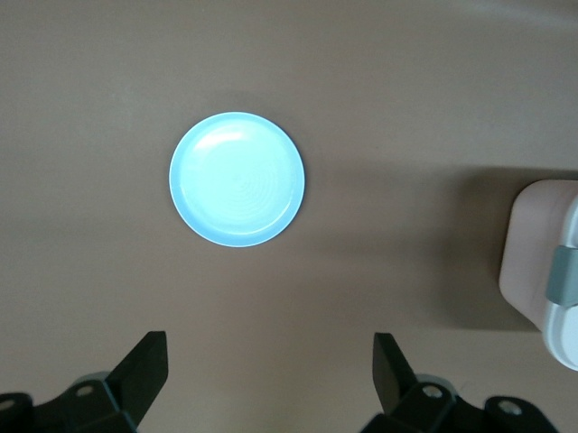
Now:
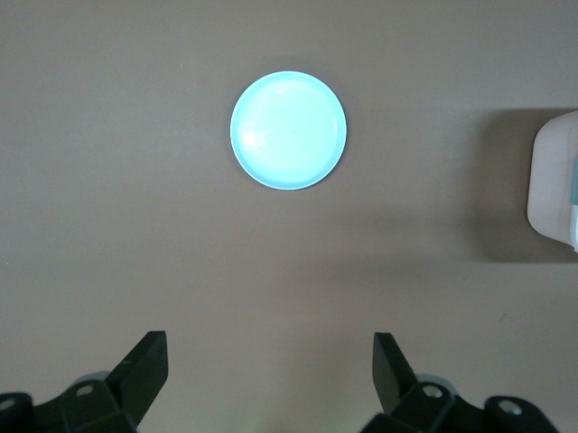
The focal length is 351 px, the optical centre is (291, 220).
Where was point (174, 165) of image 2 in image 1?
[105, 209]
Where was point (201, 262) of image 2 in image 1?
[137, 317]
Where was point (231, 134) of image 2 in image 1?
[170, 178]
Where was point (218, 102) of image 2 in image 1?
[156, 140]
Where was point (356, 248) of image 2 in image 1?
[311, 309]
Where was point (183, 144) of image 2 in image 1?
[116, 186]
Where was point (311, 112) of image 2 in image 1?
[265, 158]
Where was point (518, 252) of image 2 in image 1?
[486, 318]
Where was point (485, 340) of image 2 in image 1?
hidden
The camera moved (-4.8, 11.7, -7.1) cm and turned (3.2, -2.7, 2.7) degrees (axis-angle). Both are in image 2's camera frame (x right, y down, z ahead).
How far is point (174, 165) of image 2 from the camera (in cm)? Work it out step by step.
Match in image 1: (105, 209)
Lens distortion: small
Corrected for the turn = (105, 209) rotated by (-3.2, 2.7, -2.7) degrees = (126, 237)
Disparity in y = 237 - 165 = 72 px
Pixels from centre = 237 - 220 = 17 px
Depth = (focal length * move down - pixels from centre * move ahead) / disparity = (351 * 11.7 - 17 * (-7.1)) / 72 = (4106.7 - (-120.7)) / 72 = 4227.4 / 72 = 58.7 cm
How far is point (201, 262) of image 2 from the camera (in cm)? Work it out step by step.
Match in image 1: (137, 317)
Lens distortion: small
Corrected for the turn = (137, 317) rotated by (-3.2, 2.7, -2.7) degrees = (159, 343)
Disparity in y = 343 - 262 = 81 px
Pixels from centre = 343 - 220 = 123 px
Depth = (focal length * move down - pixels from centre * move ahead) / disparity = (351 * 11.7 - 123 * (-7.1)) / 81 = (4106.7 - (-873.3)) / 81 = 4980 / 81 = 61.5 cm
